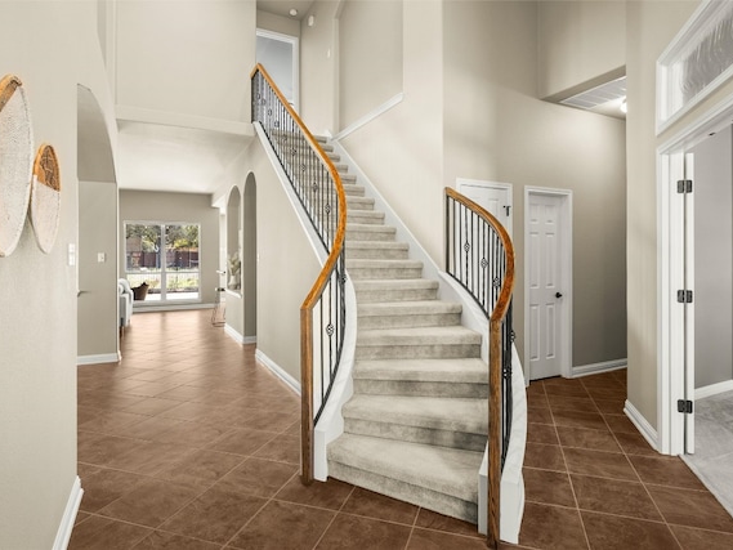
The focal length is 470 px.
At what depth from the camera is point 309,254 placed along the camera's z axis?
14.9ft

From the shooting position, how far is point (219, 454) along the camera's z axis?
3.37 meters

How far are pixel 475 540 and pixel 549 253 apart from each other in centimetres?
376

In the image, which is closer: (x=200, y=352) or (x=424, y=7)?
(x=424, y=7)

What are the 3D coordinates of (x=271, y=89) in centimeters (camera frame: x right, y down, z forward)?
(-128, -251, 633)

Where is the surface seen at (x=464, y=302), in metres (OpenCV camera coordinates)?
(0.90, 0.25, 4.23)

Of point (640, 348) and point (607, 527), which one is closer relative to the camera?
point (607, 527)

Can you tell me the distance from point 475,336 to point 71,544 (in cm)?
289

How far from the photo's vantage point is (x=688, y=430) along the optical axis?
324cm

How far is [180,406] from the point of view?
446 cm

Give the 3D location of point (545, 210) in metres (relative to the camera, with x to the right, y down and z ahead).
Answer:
(2.07, -0.75, 5.33)

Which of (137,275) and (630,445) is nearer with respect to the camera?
(630,445)

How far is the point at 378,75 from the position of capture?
608cm

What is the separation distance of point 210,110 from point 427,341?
4.88 m

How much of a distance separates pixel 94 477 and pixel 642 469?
3.57 m

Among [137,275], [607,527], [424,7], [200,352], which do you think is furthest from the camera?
[137,275]

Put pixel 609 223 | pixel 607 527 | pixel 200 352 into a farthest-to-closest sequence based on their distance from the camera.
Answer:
1. pixel 200 352
2. pixel 609 223
3. pixel 607 527

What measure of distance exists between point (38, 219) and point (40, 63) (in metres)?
0.66

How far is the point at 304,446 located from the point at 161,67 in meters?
5.67

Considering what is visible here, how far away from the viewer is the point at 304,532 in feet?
7.92

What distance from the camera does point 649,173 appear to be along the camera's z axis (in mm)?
3584

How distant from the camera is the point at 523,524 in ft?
8.02

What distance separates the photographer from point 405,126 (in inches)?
205
